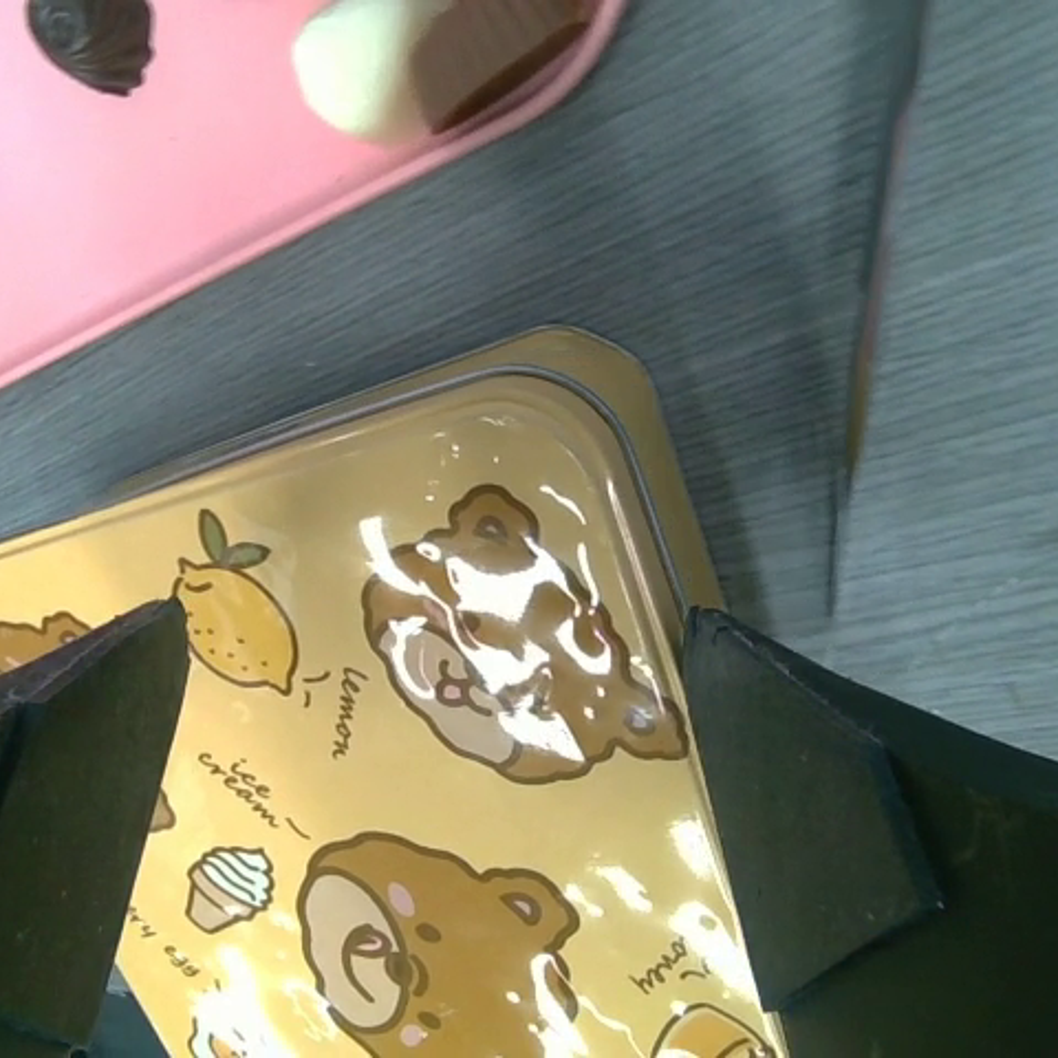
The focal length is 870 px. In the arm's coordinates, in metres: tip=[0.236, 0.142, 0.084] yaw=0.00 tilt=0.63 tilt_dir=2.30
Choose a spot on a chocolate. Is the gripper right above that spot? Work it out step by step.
Chocolate: at (95, 42)
Spot straight below the gripper: (459, 599)
Offset right in the picture ≈ -0.110 m
Offset up in the picture ≈ 0.098 m
Picture right, in the arm's axes = (cos(yaw), sin(yaw)) = (cos(0.00), sin(0.00)) = (1.000, 0.000)
Picture up, in the arm's axes = (-sin(yaw), cos(yaw)) = (0.000, 1.000)
Move = offset right × picture right + offset up × picture up = -0.110 × (1.000, 0.000) + 0.098 × (0.000, 1.000) = (-0.110, 0.098) m
New position = tip + move = (0.236, 0.142) + (-0.110, 0.098) = (0.126, 0.240) m
Distance to move = √((-0.110)² + 0.098²) = 0.147 m
Lined up (within 0.02 m)? 0.147 ≥ 0.02, so no
